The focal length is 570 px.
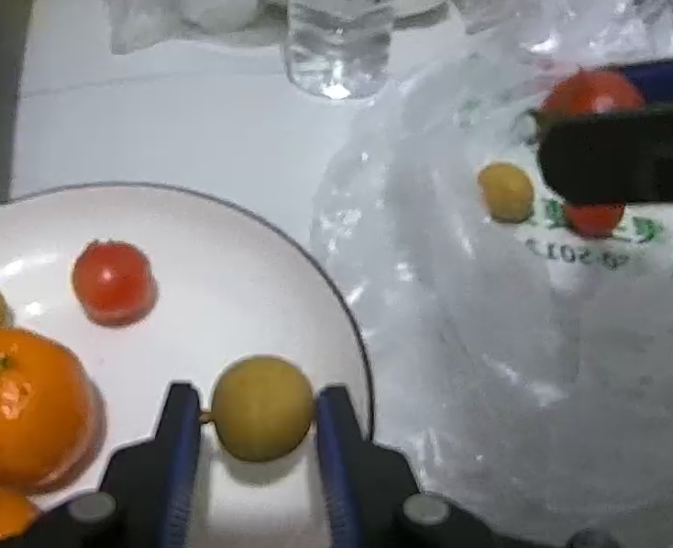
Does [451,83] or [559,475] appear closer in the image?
[559,475]

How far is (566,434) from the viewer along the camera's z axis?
6.62 inches

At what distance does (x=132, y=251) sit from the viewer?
7.01 inches

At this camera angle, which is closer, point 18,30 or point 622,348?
point 622,348

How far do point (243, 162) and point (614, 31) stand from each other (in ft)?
0.714

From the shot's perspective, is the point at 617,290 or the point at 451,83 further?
the point at 451,83

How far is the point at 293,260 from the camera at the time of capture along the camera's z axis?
0.579ft

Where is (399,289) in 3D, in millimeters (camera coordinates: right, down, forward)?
(22, 5, 193)

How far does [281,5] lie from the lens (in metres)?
0.379

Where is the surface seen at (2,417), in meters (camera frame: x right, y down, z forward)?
(-0.079, 0.035, 0.114)

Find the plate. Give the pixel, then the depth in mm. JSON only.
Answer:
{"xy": [38, 239], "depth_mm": 186}

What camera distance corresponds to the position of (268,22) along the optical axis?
39.1 cm

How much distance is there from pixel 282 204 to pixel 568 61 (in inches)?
6.82

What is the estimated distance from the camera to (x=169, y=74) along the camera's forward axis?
0.334 m

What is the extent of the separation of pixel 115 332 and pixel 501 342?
13.1 centimetres

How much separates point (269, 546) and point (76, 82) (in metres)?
0.318

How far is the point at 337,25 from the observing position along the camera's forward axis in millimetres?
287

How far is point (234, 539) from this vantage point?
13.3cm
